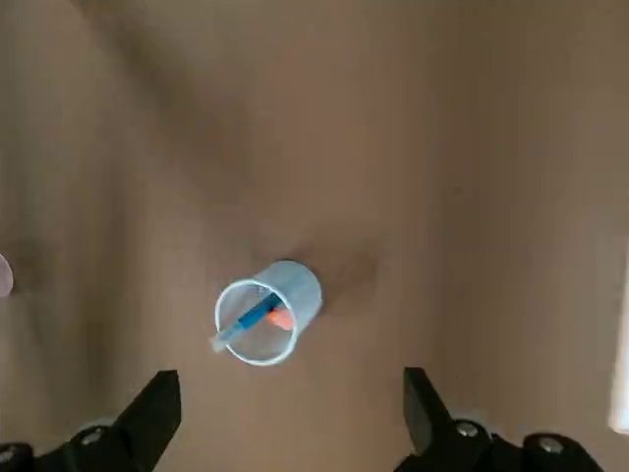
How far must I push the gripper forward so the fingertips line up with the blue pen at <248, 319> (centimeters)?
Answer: 23.3cm.
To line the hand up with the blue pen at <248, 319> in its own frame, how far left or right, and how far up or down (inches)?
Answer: The gripper should go 2.5in to the left and 2.2in down.
